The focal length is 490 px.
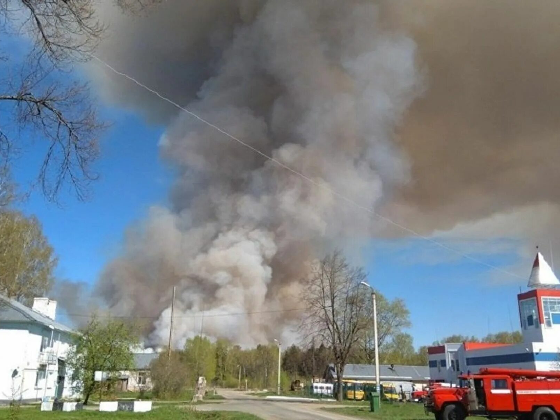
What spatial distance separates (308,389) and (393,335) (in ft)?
46.3

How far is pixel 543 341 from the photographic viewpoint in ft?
127

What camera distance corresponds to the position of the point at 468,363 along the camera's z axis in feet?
163

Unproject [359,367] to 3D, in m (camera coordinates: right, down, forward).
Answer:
(11.16, 22.04, 68.03)

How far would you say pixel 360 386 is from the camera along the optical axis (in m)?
50.2

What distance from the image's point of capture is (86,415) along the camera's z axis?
1909 cm

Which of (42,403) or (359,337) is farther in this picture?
(359,337)

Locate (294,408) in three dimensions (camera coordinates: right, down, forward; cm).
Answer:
(80, 1079, 2652)

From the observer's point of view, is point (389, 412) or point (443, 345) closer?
point (389, 412)

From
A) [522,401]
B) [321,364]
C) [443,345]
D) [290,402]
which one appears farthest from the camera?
[321,364]

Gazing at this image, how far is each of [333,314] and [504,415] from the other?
24.8 metres

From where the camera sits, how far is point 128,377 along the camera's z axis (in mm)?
37949

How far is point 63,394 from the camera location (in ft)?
125

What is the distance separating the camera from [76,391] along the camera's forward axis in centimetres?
2814

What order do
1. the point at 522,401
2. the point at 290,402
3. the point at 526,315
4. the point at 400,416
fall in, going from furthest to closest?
the point at 526,315 > the point at 290,402 > the point at 400,416 > the point at 522,401

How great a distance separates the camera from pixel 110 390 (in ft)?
95.6

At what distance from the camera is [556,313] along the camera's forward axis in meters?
40.2

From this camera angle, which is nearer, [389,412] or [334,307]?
[389,412]

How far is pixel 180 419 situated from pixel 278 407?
10219 mm

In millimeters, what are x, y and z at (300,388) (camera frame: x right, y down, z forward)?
(2979, 26097, 71398)

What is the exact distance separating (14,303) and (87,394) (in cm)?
1006

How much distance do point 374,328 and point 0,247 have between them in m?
25.2

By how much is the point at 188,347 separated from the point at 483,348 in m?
35.7
